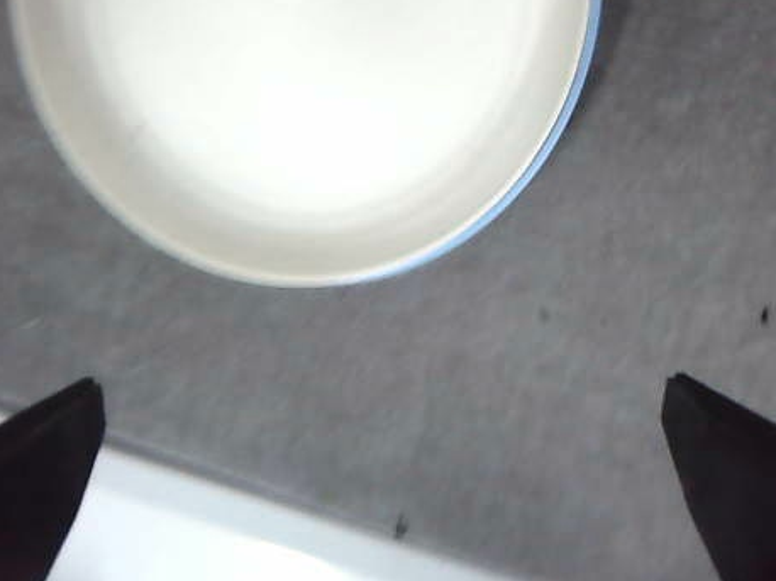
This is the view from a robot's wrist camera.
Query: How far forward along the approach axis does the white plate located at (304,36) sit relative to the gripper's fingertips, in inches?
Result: 7.5 in
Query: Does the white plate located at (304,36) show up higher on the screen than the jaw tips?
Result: yes
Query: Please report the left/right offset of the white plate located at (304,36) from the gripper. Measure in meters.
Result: left by 0.030 m
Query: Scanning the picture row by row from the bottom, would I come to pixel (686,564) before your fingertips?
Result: yes
